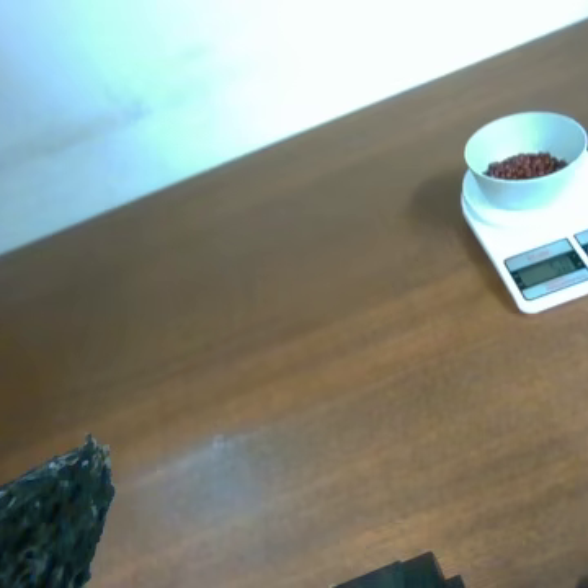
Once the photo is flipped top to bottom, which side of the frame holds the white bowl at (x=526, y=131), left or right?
right
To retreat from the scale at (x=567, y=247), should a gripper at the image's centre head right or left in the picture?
left
